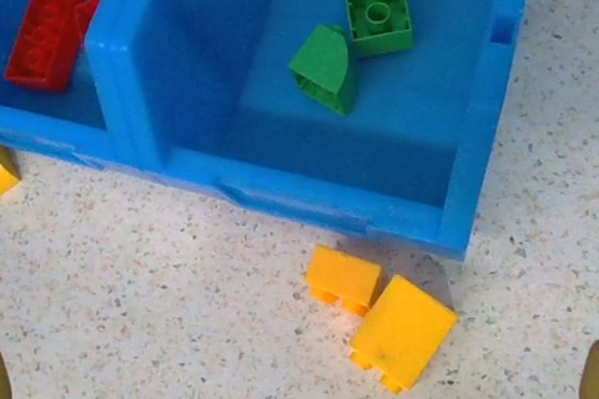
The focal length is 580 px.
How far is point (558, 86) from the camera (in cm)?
29.6
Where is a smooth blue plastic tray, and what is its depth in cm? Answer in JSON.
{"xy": [182, 98], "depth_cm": 27.4}
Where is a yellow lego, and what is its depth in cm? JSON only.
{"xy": [405, 327], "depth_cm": 24.7}
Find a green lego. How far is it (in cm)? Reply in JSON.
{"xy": [379, 14], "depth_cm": 31.4}
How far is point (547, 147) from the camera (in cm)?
28.7
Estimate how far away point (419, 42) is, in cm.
32.0
